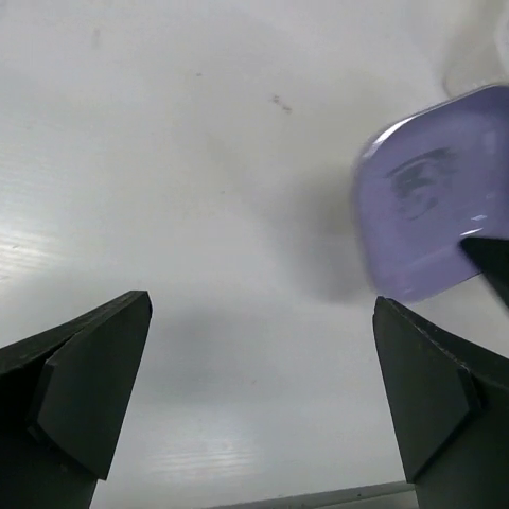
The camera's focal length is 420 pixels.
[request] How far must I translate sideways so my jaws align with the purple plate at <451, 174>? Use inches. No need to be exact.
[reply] Approximately 5in right.
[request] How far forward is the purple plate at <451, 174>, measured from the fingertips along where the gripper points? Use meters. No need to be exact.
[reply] That'd be 0.16m.
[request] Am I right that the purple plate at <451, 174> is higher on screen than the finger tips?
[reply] Yes.
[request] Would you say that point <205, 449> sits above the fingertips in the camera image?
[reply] No.
